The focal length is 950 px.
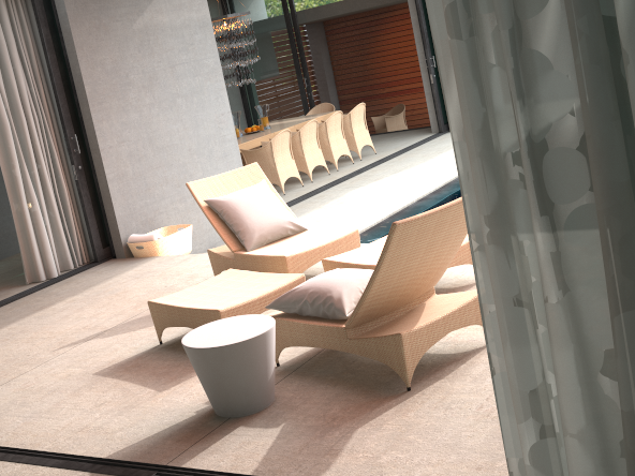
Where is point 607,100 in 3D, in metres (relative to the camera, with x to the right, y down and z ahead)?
(0.70, -0.33, 2.33)

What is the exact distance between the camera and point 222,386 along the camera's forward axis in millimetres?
4555

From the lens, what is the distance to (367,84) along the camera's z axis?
21.7 meters

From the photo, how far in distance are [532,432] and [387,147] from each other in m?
13.1

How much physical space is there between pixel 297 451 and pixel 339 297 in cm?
99

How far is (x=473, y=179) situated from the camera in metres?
2.57

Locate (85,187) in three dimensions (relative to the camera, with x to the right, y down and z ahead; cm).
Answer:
(-227, -50, 911)

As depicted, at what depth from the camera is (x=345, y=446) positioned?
408 centimetres

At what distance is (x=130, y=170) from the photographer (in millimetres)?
9361

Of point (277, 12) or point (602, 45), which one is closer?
point (602, 45)

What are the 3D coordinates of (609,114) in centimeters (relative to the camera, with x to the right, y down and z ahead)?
(70, -30, 233)

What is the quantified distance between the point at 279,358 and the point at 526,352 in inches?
113

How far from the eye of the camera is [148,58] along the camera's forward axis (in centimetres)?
968

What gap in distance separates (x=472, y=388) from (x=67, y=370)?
2743 millimetres

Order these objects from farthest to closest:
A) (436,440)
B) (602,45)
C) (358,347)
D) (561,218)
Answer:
(358,347) → (436,440) → (561,218) → (602,45)

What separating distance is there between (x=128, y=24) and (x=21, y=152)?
1.80 meters

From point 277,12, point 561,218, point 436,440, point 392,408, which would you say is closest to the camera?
point 561,218

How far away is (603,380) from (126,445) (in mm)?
2626

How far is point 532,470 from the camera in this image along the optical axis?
107 inches

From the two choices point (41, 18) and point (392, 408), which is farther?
point (41, 18)

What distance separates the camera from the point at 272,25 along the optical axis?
1819 centimetres

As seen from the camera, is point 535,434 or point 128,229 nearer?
point 535,434

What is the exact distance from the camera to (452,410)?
13.9 ft
